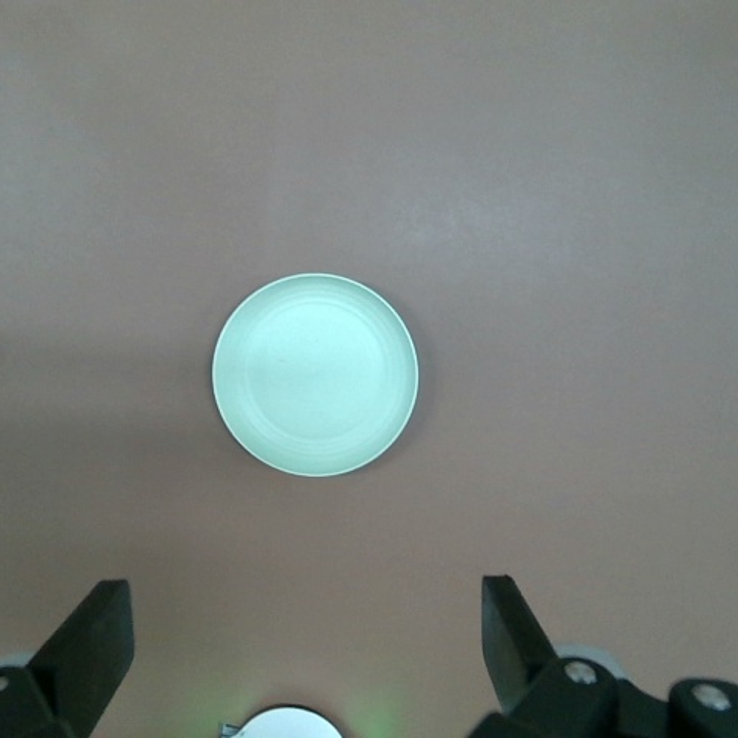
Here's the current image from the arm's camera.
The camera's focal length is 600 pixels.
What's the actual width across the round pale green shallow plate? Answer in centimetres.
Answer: 22.4
